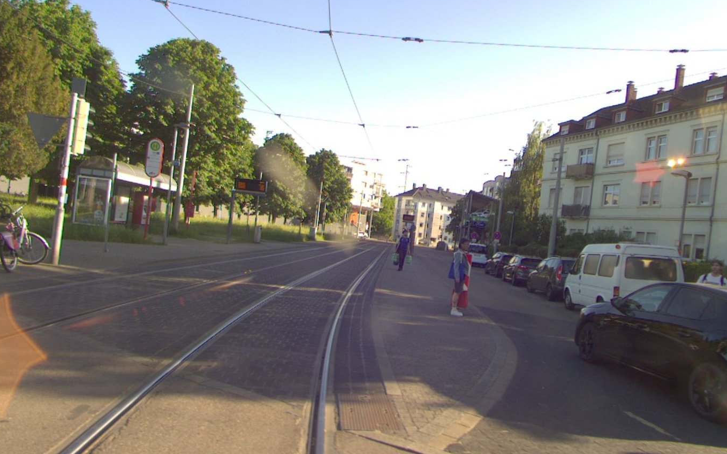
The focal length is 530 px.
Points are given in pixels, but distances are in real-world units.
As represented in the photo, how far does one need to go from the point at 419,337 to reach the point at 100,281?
658cm

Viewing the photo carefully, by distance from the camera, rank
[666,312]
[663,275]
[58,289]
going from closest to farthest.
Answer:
[666,312], [58,289], [663,275]

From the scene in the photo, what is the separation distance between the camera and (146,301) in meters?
9.12

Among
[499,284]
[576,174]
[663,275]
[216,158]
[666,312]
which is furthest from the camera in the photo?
[576,174]

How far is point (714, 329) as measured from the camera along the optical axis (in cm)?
563

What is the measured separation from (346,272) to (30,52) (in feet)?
56.2

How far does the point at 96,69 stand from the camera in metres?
36.5

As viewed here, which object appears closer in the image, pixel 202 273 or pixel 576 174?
pixel 202 273

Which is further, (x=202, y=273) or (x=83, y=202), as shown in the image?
(x=83, y=202)

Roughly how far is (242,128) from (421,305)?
109ft

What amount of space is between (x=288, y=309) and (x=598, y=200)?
42667 millimetres

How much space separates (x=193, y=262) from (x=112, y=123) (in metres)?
31.5

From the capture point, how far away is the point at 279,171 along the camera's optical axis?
80.7 meters

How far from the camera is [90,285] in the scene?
10.0 m

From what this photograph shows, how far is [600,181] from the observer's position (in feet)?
151

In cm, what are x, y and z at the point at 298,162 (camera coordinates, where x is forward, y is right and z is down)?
(8106, -969, -931)

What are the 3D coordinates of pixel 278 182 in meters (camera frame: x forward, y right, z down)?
(80.73, -12.62, -6.45)

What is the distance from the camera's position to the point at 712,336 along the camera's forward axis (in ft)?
18.0

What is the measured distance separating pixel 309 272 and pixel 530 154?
4503 centimetres

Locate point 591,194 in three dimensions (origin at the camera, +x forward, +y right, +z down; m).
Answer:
(46.69, 20.82, -2.84)

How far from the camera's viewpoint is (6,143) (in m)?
24.1

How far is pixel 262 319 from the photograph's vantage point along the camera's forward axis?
8517 millimetres

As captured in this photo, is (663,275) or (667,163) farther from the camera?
(667,163)
